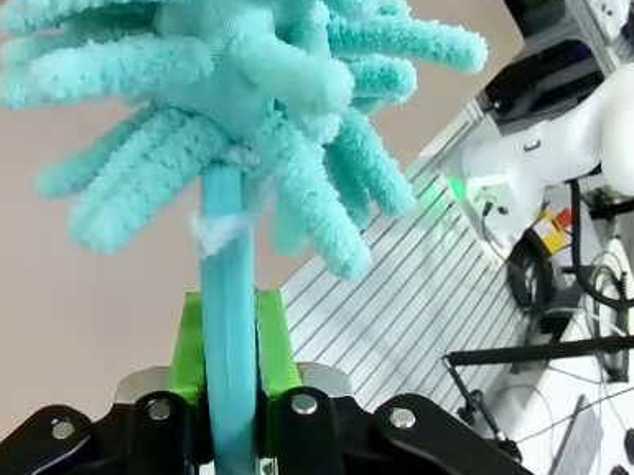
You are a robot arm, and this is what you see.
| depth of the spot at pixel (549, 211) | 118.9 centimeters |
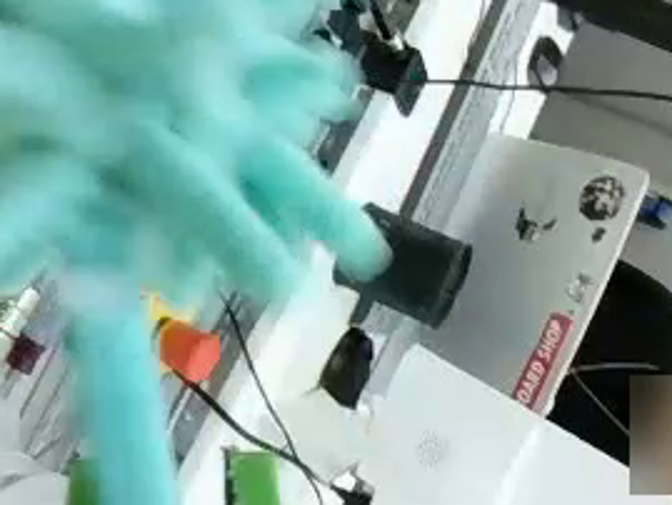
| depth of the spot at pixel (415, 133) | 85.9 centimeters |
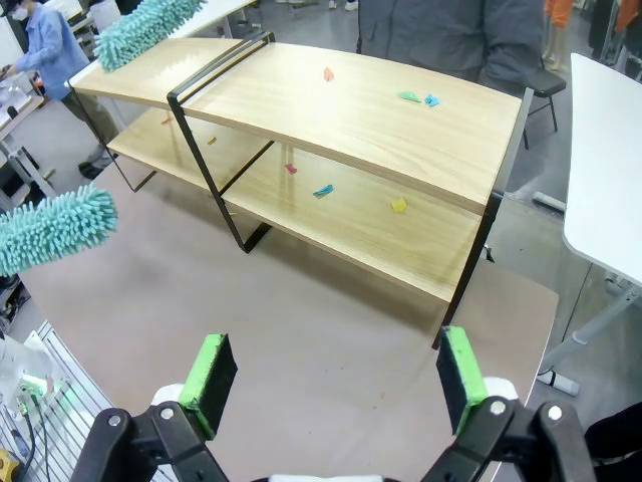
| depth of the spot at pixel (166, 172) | 64.2 centimeters |
